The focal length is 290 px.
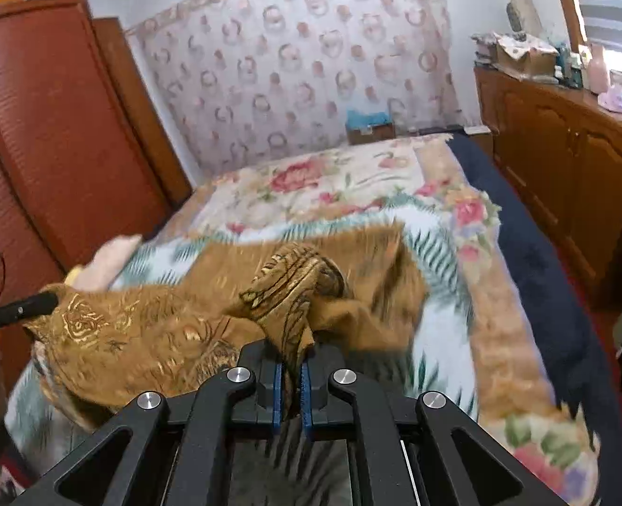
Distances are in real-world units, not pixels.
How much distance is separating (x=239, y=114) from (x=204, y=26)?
0.79 meters

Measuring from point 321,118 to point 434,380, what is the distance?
82.39 inches

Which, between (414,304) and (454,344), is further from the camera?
(414,304)

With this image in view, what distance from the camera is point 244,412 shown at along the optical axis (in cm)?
6.7

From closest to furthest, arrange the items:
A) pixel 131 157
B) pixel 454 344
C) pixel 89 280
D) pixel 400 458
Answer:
pixel 400 458, pixel 454 344, pixel 89 280, pixel 131 157

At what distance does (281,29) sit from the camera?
5.148ft

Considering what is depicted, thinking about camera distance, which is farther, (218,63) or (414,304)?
(218,63)

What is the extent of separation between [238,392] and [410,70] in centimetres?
213.8

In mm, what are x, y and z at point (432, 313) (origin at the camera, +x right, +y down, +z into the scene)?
(112, 56, 247)

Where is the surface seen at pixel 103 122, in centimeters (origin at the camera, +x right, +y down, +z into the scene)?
(-97.3, -61.4, 101.5)

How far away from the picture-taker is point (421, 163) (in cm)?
108.3

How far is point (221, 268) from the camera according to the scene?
0.37m

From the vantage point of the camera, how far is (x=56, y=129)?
0.76 metres

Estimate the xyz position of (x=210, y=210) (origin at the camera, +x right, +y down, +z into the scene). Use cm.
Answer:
(-45.9, -19.3, 126.8)

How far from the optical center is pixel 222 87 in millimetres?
1874

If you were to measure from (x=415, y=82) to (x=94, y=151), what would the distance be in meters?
1.98

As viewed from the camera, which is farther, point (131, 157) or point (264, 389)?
point (131, 157)

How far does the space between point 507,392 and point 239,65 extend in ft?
7.48

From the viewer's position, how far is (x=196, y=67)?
177.2cm

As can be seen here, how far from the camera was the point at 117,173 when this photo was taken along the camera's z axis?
112.2 centimetres

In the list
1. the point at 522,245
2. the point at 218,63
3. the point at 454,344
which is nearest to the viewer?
the point at 454,344

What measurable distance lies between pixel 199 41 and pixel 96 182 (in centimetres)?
143.5

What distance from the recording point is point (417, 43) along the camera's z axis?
1490mm
